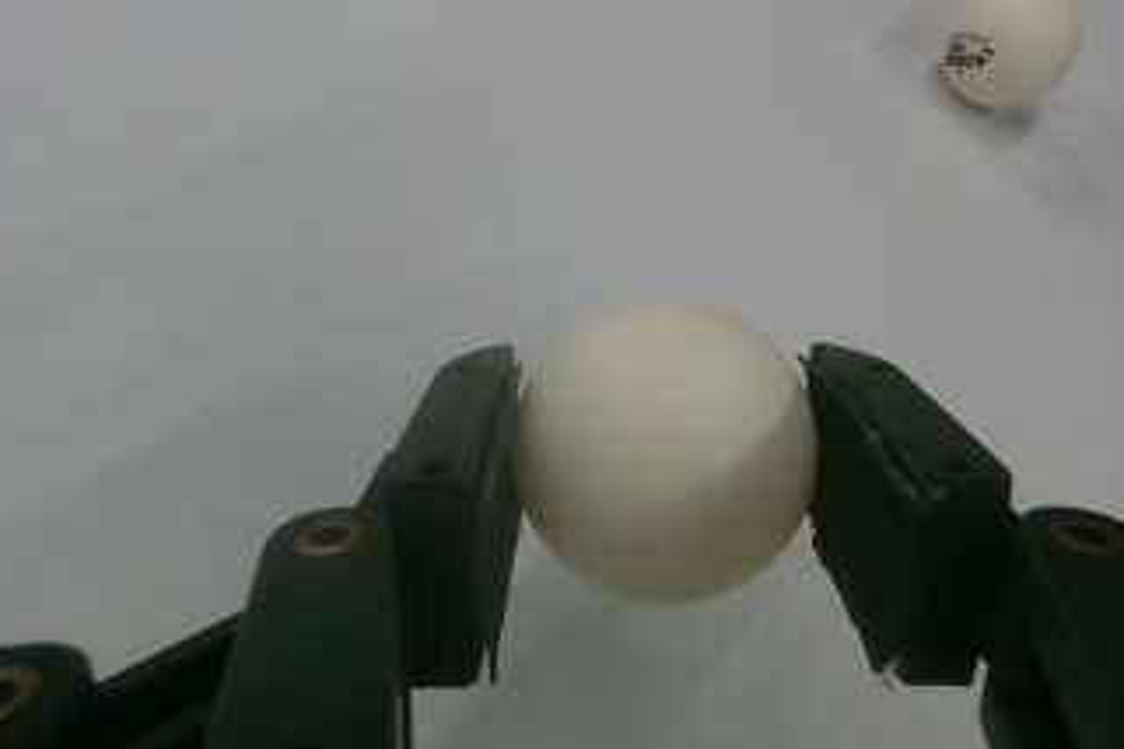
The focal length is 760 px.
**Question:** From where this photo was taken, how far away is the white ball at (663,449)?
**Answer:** 0.083 metres.

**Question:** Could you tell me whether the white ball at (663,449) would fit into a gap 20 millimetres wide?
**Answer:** No.

